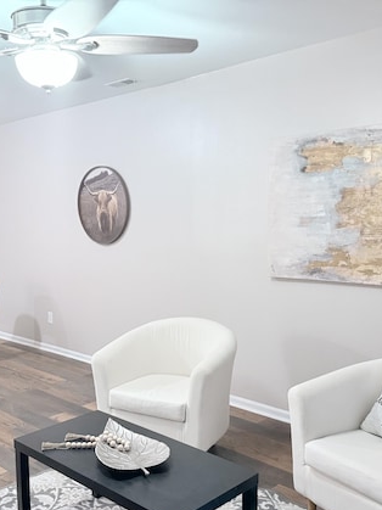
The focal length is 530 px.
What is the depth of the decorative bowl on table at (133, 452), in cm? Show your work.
Edge pixels: (100, 435), (164, 465)
Actual span ~ 27.4 cm
Apparent span = sqrt((164 - 100)**2 + (465 - 435)**2) = 71 px
Depth = focal length * actual span / apparent span = 530 * 27.4 / 71 = 204.5 cm
